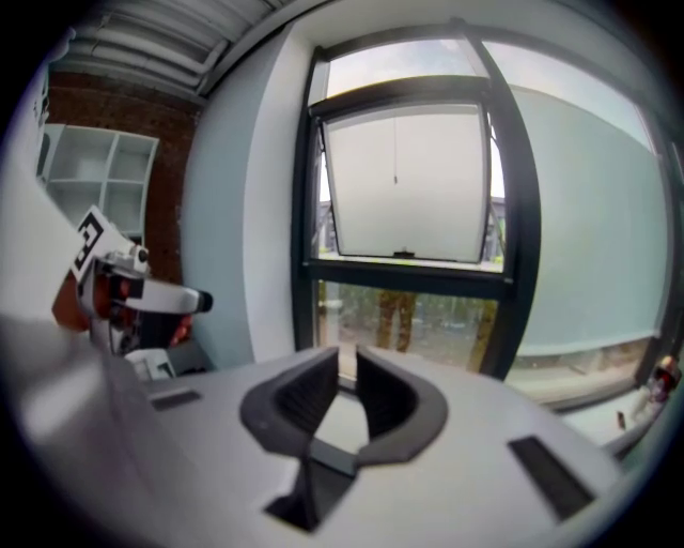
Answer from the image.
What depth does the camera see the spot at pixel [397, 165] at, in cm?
69.0 centimetres
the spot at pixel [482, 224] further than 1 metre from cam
Nope
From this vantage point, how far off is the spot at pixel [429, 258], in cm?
78.8 centimetres
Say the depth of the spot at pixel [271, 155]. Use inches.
21.7 inches
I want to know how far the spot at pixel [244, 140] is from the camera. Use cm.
46.8 centimetres
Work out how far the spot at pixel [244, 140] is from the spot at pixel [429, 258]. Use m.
1.000 metres
